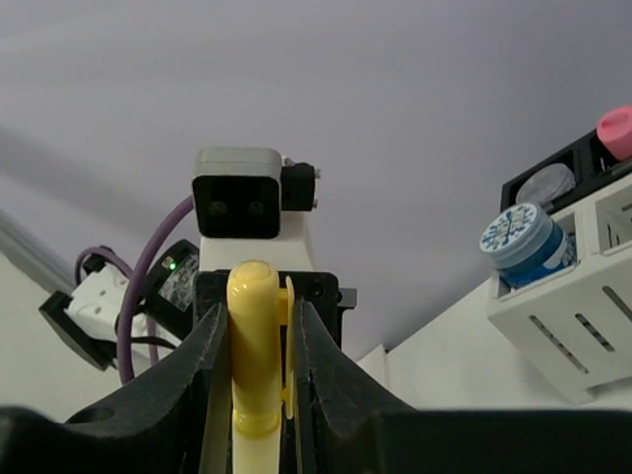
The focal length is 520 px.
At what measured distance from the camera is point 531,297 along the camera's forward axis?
42.9 cm

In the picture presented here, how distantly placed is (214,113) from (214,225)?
0.486 m

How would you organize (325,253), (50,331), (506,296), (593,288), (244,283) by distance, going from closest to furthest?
(244,283) < (593,288) < (506,296) < (325,253) < (50,331)

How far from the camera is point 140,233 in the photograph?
2.577 feet

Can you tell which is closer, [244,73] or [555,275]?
[555,275]

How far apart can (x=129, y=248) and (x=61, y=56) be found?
29.2cm

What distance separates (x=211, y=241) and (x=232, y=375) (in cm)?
17.8

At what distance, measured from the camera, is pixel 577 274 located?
0.406 m

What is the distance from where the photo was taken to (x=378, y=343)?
83.2cm

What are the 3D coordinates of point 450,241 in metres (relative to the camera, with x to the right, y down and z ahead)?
(0.192, 0.007, 0.754)

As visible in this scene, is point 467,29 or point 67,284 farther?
point 67,284

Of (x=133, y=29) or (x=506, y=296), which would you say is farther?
(x=133, y=29)

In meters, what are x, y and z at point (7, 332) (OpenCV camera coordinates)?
(-0.552, 0.171, 0.878)

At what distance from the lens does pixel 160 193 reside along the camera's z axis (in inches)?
29.79

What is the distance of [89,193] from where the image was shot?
765 mm

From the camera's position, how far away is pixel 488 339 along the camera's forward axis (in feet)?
2.133

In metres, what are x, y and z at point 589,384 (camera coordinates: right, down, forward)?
(0.239, 0.130, 0.462)

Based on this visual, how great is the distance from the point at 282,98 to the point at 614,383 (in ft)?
1.625

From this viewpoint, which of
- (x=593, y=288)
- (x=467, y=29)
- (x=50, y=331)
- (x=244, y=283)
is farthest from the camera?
(x=50, y=331)

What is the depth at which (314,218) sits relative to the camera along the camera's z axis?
755 mm

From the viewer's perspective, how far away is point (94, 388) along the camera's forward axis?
0.900 metres

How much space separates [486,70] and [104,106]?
0.513 metres
